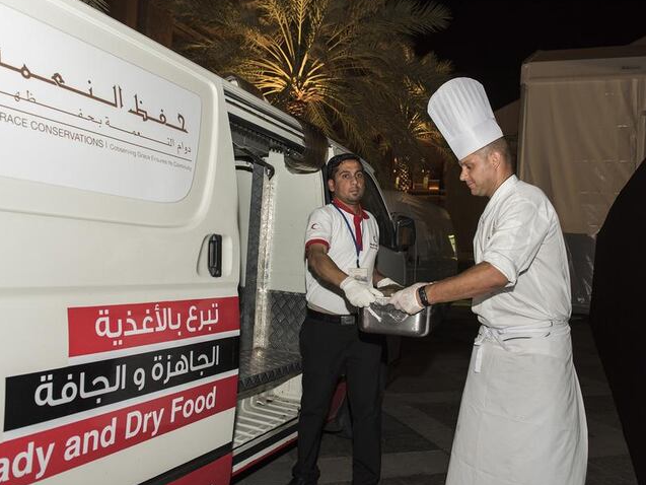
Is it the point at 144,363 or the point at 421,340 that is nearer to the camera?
the point at 144,363

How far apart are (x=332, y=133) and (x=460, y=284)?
8.20 metres

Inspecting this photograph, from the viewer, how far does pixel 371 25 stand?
9.38 m

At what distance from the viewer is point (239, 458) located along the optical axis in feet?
9.51

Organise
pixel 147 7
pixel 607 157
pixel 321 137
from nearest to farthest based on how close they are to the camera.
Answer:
pixel 321 137 < pixel 607 157 < pixel 147 7

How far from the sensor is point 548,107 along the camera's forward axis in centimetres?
791

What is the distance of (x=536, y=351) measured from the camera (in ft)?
6.86

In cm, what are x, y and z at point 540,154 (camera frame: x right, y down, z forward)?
(287, -116, 804)

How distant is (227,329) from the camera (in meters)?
2.34

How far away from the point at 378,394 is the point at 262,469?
1.03 meters

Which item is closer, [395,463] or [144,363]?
[144,363]

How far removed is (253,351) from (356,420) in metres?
1.17

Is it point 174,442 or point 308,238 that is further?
point 308,238

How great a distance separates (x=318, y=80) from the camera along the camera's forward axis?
10135 mm

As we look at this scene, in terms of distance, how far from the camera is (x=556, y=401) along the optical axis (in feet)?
6.79

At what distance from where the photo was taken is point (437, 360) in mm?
7539

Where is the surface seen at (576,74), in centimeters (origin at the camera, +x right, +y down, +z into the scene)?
(323, -214, 776)

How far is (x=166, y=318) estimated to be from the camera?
2020mm

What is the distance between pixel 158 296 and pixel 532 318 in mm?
1289

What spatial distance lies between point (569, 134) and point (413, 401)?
4.40m

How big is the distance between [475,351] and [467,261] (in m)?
25.7

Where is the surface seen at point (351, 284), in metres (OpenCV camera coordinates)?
(0.13, 0.19, 2.67)

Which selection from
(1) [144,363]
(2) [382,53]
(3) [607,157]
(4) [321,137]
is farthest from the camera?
(2) [382,53]
